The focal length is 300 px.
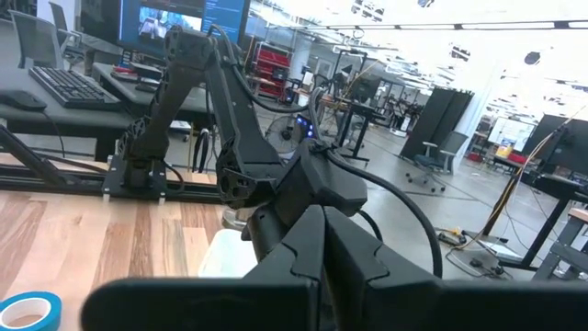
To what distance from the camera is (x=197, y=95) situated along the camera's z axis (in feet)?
4.192

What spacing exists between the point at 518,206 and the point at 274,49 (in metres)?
4.820

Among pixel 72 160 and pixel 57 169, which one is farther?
pixel 72 160

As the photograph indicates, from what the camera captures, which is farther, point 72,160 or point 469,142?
point 469,142

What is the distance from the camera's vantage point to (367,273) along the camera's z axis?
2.38 inches

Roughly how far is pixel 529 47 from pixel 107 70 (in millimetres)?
6149

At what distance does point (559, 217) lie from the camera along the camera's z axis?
114.95 inches

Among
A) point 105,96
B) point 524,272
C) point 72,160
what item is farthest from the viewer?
point 524,272

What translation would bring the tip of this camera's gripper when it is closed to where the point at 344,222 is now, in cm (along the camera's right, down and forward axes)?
(0.4, -0.2, -2.1)

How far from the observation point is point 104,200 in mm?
616

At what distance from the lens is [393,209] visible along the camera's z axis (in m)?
3.891

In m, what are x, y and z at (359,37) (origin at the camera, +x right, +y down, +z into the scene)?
(1.288, -2.574, 5.918)

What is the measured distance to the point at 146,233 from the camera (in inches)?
22.08

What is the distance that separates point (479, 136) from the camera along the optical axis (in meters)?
5.882

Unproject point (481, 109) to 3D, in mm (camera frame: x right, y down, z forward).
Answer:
(3361, -1033, 5352)

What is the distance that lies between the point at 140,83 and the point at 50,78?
0.282 metres

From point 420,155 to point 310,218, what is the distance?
611.9 cm

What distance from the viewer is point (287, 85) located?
226.01 inches

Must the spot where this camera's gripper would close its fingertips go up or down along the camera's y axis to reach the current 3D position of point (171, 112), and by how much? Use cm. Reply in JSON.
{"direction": "up", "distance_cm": 11.9}

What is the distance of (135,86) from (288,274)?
3.944 ft

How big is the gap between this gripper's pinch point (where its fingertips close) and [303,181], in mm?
151

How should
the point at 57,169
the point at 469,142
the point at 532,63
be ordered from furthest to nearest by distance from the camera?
the point at 469,142, the point at 532,63, the point at 57,169

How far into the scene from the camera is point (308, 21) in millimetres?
5679

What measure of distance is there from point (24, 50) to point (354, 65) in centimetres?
470.1

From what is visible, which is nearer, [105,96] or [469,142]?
[105,96]

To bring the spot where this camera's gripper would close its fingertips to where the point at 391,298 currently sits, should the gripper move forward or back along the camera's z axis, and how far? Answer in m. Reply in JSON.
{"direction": "back", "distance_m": 0.061}

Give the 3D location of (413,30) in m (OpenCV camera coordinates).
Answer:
(2.282, -2.612, 5.709)
